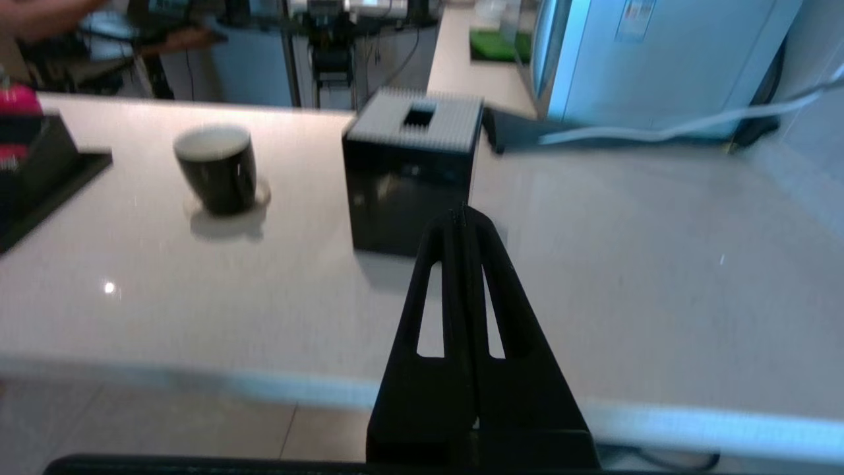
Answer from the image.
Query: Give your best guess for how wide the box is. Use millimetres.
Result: 129
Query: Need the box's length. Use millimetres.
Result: 187
